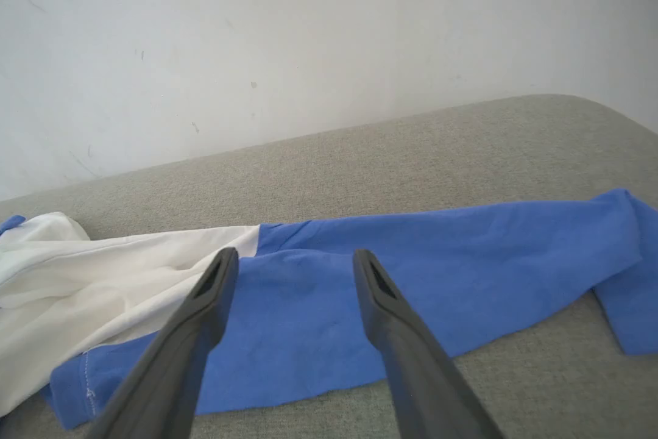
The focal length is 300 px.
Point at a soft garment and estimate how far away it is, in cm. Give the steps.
Location: (490, 266)
Edge pixels: (288, 224), (303, 398)
Span in pixels = sqrt((303 - 288)^2 + (398 - 224)^2) = 175 px
Physical span ≈ 11.3 cm
Depth = focal length * physical span / span in pixels = 300 * 11.3 / 175 = 19.4 cm
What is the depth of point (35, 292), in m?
0.20
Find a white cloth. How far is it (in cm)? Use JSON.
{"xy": [84, 293], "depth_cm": 20.5}
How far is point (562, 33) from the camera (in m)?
0.40
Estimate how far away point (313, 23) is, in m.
0.41
